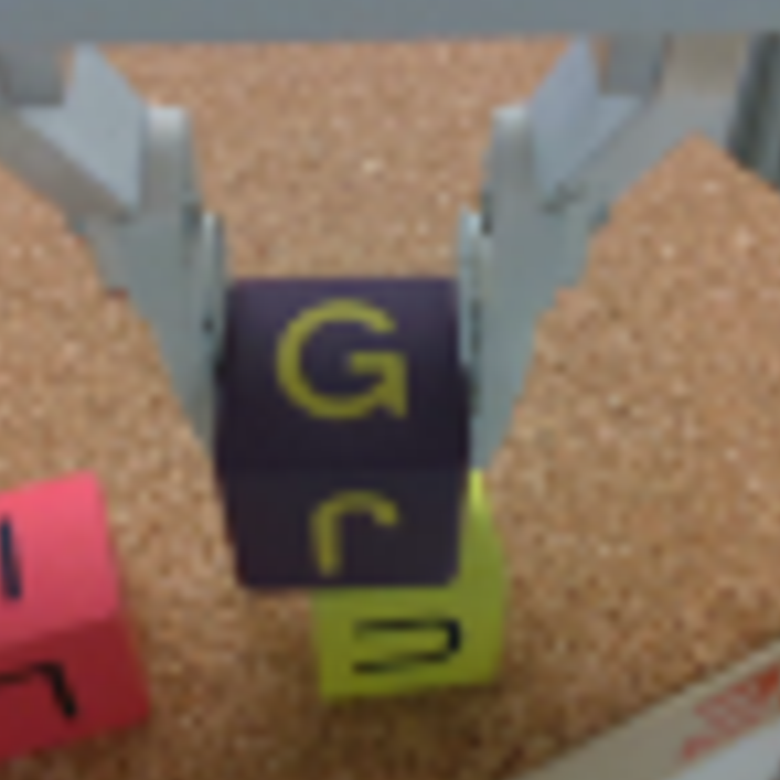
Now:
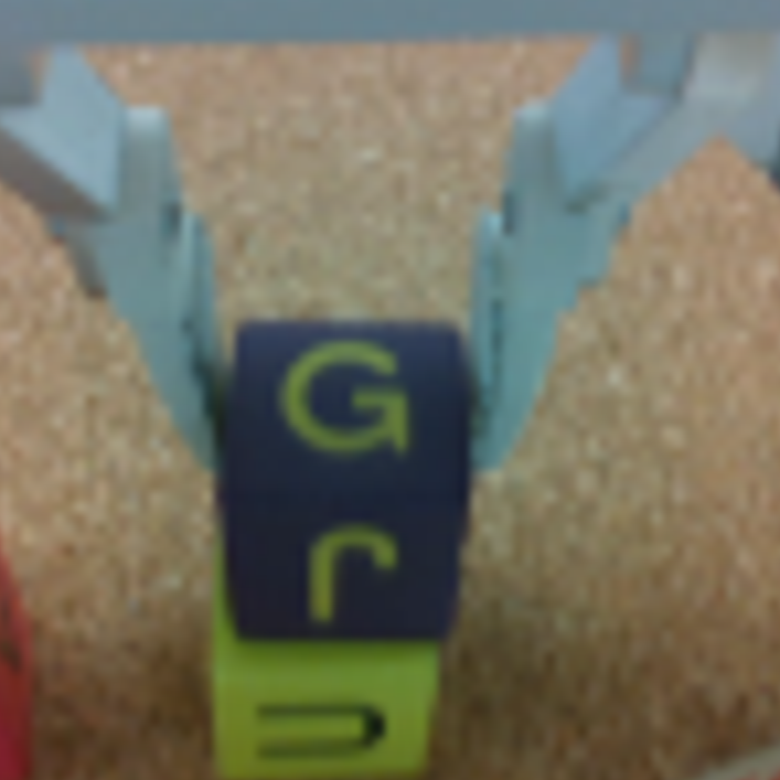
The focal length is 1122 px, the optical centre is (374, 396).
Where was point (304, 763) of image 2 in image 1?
[394, 677]
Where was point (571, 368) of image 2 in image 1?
[580, 335]
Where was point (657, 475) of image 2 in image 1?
[668, 418]
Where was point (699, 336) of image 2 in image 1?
[690, 299]
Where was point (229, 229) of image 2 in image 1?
[256, 242]
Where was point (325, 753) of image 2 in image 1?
[412, 665]
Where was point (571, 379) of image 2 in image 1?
[581, 344]
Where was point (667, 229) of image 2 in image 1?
[650, 211]
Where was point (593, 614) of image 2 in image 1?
[626, 538]
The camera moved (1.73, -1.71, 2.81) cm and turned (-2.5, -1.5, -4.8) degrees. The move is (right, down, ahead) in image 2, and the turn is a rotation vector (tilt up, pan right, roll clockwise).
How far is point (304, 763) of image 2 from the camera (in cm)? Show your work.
Match in image 1: (394, 677)
Lens distortion: small
Without the rotation = (394, 677) rotated by (2.5, 1.5, 4.8) degrees = (402, 628)
Parallax in y = 628 - 763 = -135 px
Pixels from centre = 628 - 396 = 232 px
Depth = (focal length * move down - pixels from centre * move ahead) / parallax = (1122 * (-1.71) - 232 * 2.81) / (-135) = (-1918.62 - 651.92) / (-135) = -2570.54 / (-135) = 19.0 cm
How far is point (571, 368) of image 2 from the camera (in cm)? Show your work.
Match in image 1: (580, 335)
Lens distortion: small
Without the rotation = (580, 335) rotated by (2.5, 1.5, 4.8) degrees = (618, 304)
Parallax in y = 304 - 368 = -64 px
Pixels from centre = 304 - 396 = -92 px
Depth = (focal length * move down - pixels from centre * move ahead) / parallax = (1122 * (-1.71) - (-92) * 2.81) / (-64) = (-1918.62 - (-258.52)) / (-64) = -1660.1 / (-64) = 25.9 cm
